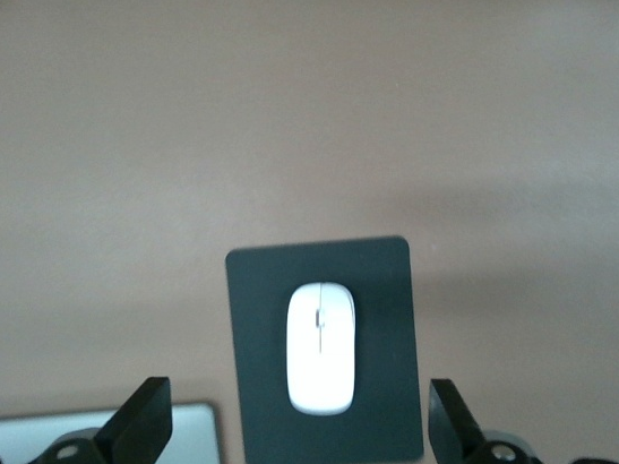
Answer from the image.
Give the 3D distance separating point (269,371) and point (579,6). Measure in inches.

roughly 16.5 inches

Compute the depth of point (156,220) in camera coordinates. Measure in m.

roughly 0.396 metres

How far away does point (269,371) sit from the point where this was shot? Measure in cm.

roughly 39.5 centimetres

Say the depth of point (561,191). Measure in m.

roughly 0.374 metres

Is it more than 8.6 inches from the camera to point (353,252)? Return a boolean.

true

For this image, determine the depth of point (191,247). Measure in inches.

roughly 15.6 inches

